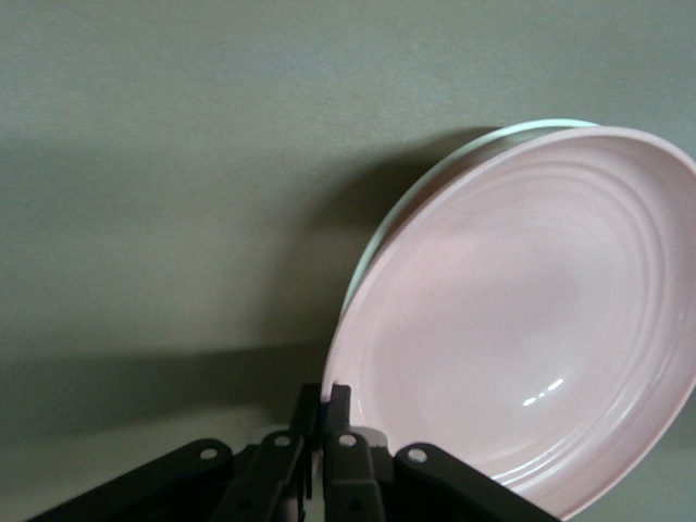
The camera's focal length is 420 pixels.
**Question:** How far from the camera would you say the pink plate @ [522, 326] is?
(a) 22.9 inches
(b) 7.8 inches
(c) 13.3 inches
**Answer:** (b)

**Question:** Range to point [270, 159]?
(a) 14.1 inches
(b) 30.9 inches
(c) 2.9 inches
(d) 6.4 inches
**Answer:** (d)

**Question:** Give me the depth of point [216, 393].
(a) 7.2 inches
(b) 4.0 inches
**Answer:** (a)

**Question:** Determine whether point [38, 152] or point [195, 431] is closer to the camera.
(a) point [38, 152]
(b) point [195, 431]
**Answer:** (a)

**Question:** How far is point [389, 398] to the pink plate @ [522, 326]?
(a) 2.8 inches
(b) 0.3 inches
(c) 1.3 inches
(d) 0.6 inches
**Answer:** (a)

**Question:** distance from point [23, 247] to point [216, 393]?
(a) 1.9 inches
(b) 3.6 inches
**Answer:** (b)

